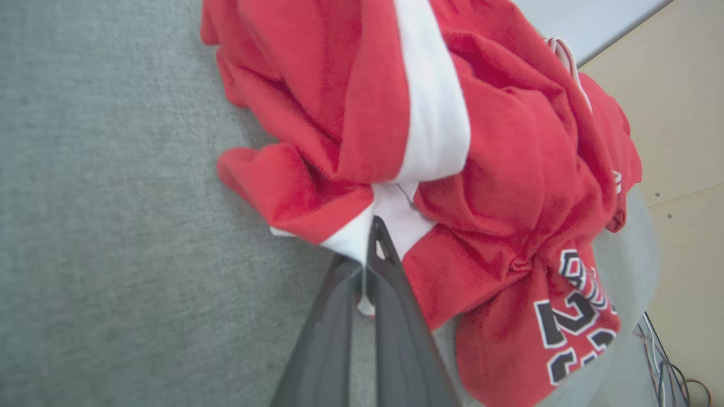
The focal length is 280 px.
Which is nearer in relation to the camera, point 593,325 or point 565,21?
point 593,325

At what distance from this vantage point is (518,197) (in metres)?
0.093

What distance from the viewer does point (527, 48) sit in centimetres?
13.7

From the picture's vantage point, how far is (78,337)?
0.224 feet

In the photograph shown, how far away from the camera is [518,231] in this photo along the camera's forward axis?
0.103m

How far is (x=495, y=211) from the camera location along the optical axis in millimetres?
100

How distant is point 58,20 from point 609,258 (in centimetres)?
38.9

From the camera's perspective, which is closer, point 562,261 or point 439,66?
point 439,66

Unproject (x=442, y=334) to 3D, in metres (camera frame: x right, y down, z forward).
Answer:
(0.037, 0.063, 0.122)

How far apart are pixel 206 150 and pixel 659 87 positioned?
1.364 meters

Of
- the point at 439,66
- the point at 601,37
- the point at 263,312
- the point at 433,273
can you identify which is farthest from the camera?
the point at 601,37

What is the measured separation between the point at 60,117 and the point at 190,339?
3.19 inches

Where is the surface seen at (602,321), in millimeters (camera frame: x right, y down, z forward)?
(93, 49, 100)

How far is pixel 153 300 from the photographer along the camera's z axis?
0.258 ft

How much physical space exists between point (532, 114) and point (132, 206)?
0.133 metres

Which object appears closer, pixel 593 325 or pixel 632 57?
pixel 593 325

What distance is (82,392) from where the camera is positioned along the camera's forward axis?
65 millimetres

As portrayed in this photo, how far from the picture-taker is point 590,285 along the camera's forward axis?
0.096m

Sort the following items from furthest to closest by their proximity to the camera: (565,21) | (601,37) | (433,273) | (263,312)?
(601,37) > (565,21) > (433,273) > (263,312)

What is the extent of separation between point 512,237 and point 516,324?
0.032 meters

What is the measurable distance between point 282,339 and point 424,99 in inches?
3.44

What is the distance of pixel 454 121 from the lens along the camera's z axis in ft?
0.245

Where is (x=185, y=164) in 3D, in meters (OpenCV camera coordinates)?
(-0.060, -0.011, 0.095)
